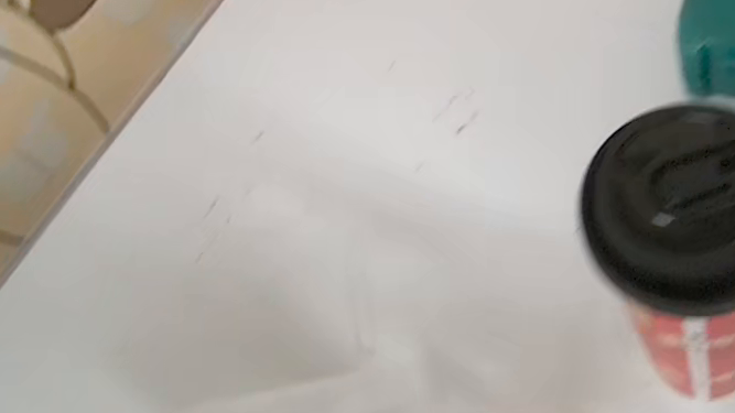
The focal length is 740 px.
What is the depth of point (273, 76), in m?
0.661
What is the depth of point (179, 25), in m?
0.791
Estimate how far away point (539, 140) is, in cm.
54.1
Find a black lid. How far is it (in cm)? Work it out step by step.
Location: (688, 184)
Edges: (677, 313), (707, 107)
Apparent size = sqrt((707 - 677)^2 + (313 - 107)^2) = 208 px
Real size: about 7.8 cm
Distance = focal length * real size / apparent size = 740 * 7.8 / 208 = 27.8 cm
